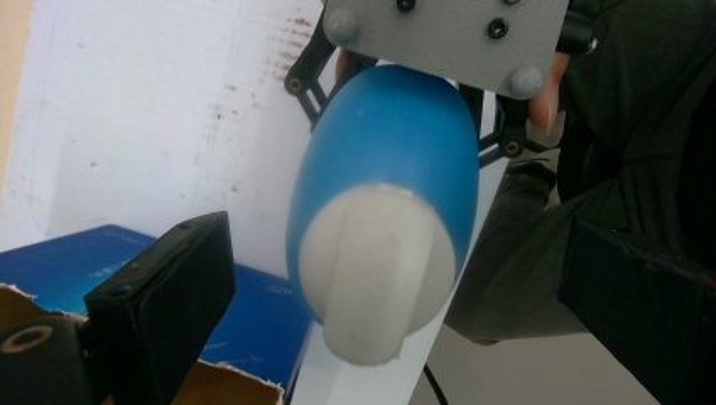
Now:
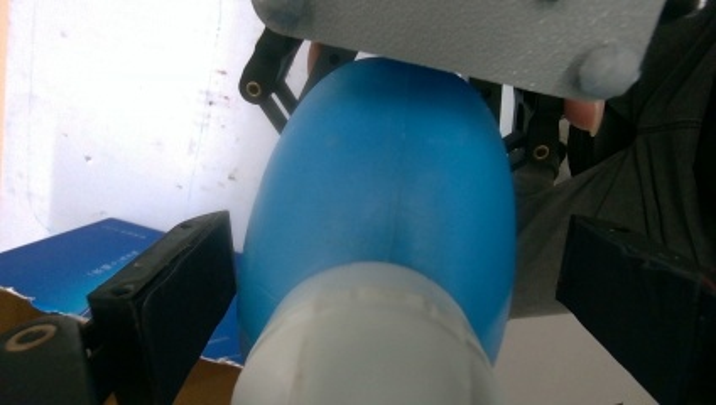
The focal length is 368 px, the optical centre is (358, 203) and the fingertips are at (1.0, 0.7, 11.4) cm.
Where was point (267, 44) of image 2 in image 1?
[311, 51]
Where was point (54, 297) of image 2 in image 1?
[56, 297]
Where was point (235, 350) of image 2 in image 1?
[235, 355]
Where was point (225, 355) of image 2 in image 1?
[224, 359]
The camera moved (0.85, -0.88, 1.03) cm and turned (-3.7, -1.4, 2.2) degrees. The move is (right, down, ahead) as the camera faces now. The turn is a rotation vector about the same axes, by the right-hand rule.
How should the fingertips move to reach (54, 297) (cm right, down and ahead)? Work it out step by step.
Match in image 1: (56, 297)
Lens distortion: small
With the camera's turn undone = (56, 297) rotated by (3.7, 1.4, -2.2) degrees = (78, 281)
Disparity in x = 78 - 54 = 24 px
Pixels from centre = 78 - 358 = -280 px
Depth = (focal length * move right - pixels from centre * move ahead) / disparity = (368 * 0.85 - (-280) * 1.03) / 24 = (312.8 - (-288.4)) / 24 = 601.2 / 24 = 25.1 cm
Right of the camera ~ -21.0 cm
Down from the camera ~ 6.5 cm
Offset = (right, down, depth) - fingertips = (-21.0, 6.5, 25.1) - (1.0, 0.7, 11.4) = (-22.0, 5.8, 13.7) cm
Between the fingers? no
